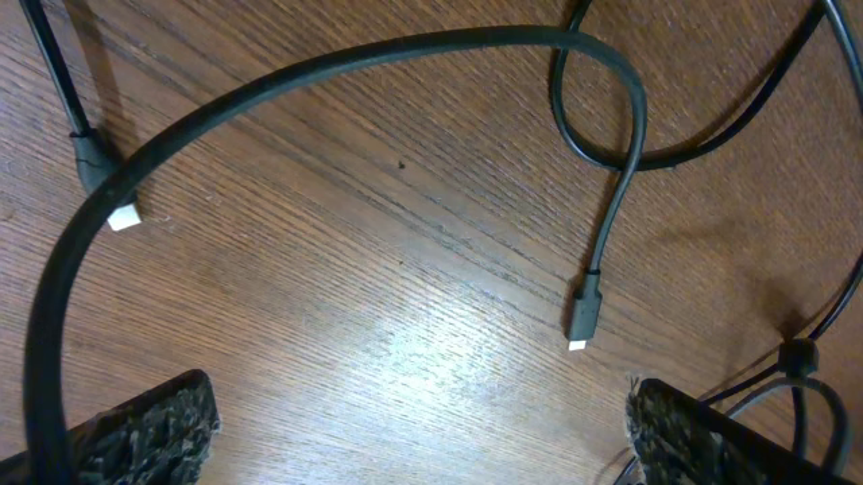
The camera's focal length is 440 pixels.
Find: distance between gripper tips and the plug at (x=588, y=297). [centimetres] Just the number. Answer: 10.7
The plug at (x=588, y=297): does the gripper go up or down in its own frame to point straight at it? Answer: down
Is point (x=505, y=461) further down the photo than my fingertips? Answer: yes
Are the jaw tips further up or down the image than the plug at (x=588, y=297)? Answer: down
